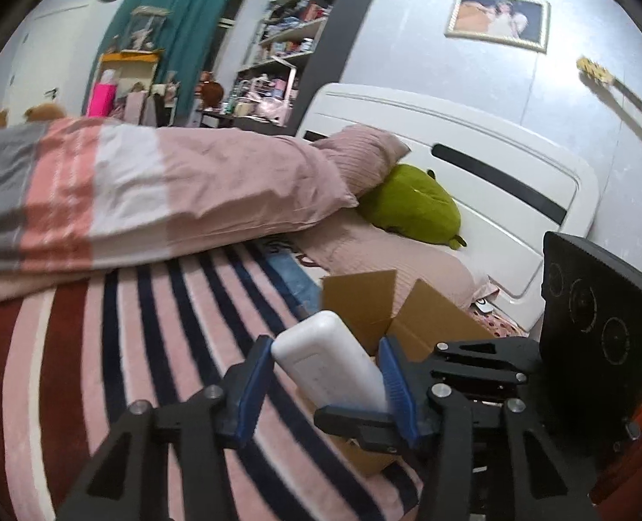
Comparing the surface at (x=260, y=100) and the white headboard seen at (x=500, y=162), the more distant object is the surface at (x=260, y=100).
Depth-wise, the pink pillow seen at (x=362, y=157) exceeds the open cardboard box seen at (x=431, y=321) by 13.2in.
The z-distance from the camera to the green plush seen at (x=414, y=205) is 27.8in.
With the surface at (x=360, y=437) set to zero depth, the striped blanket seen at (x=126, y=351) sits at 7.4in.
The depth of the surface at (x=322, y=114) is 51.1in.
The distance between the lens and the surface at (x=340, y=63) is 51.4in.
Relative to the camera, the surface at (x=243, y=203) sits at a depth of 20.4in.
